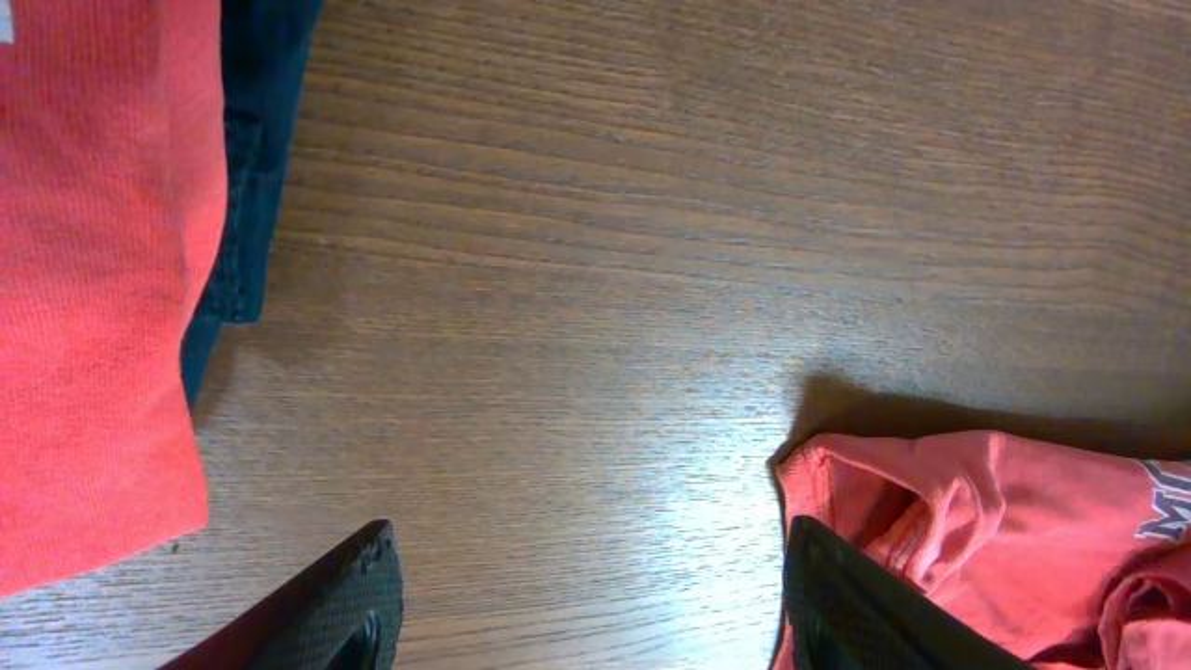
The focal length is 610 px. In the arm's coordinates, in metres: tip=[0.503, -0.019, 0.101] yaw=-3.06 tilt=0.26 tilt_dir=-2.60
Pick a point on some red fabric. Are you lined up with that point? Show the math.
Red fabric: at (114, 188)
Going straight down, the gripper lands at: (513, 330)
Gap right in the image: about -0.068 m
Gap up in the image: about 0.055 m
Image right, in the arm's axes = (cos(yaw), sin(yaw)) = (cos(-3.06), sin(-3.06)) = (-0.997, -0.082)
Image up, in the arm's axes = (-sin(yaw), cos(yaw)) = (0.082, -0.997)
Move = gap right * image right + gap up * image up = -0.068 * (-0.997, -0.082) + 0.055 * (0.082, -0.997) = (0.072, -0.049) m
Goal = tip + move = (0.503, -0.019) + (0.072, -0.049) = (0.575, -0.068) m
Length of the move = sqrt(0.072^2 + (-0.049)^2) = 0.087 m
Lined up (within 0.02 m)? 0.087 >= 0.02, so no
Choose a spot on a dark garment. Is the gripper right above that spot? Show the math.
Dark garment: at (267, 108)
Going straight down, the gripper lands at: (513, 330)
Gap right in the image: about -0.058 m
Gap up in the image: about 0.067 m
Image right, in the arm's axes = (cos(yaw), sin(yaw)) = (cos(-3.06), sin(-3.06)) = (-0.997, -0.082)
Image up, in the arm's axes = (-sin(yaw), cos(yaw)) = (0.082, -0.997)
Move = gap right * image right + gap up * image up = -0.058 * (-0.997, -0.082) + 0.067 * (0.082, -0.997) = (0.063, -0.062) m
Goal = tip + move = (0.503, -0.019) + (0.063, -0.062) = (0.566, -0.081) m
Length of the move = sqrt(0.063^2 + (-0.062)^2) = 0.088 m
Lined up (within 0.02 m)? 0.088 >= 0.02, so no
